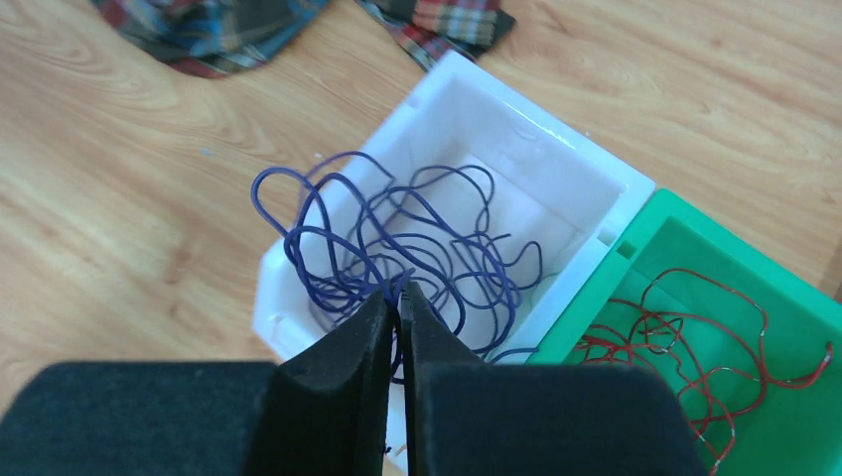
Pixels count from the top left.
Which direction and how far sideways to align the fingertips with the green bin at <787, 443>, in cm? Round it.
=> right by 17 centimeters
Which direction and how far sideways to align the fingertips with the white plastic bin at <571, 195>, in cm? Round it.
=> right by 9 centimeters
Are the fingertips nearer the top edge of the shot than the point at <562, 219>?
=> no
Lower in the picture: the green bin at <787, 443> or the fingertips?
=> the green bin at <787, 443>
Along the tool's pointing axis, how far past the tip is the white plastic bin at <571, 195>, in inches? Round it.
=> approximately 3 inches
